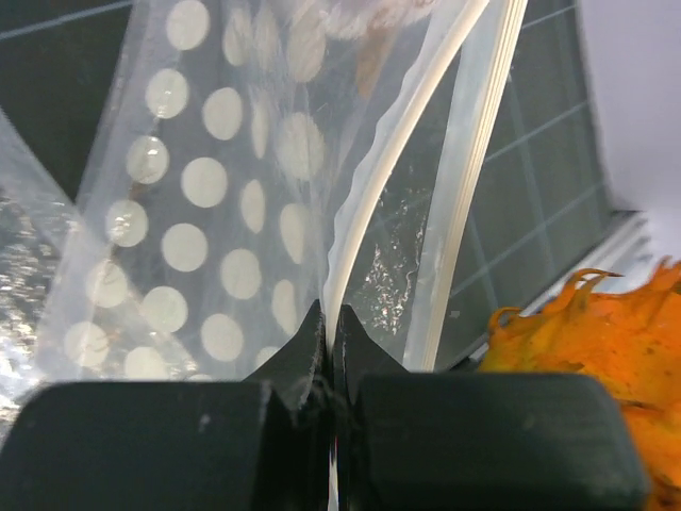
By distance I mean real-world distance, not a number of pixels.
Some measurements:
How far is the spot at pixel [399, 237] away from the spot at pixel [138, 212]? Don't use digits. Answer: Nine inches.
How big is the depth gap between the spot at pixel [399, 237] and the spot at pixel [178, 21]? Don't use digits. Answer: Four inches.
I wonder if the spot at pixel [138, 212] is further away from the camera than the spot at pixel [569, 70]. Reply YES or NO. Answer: NO.
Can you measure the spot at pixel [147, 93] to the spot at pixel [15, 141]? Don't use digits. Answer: Three inches.
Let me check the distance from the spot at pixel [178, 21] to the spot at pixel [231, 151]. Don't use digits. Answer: Four inches.
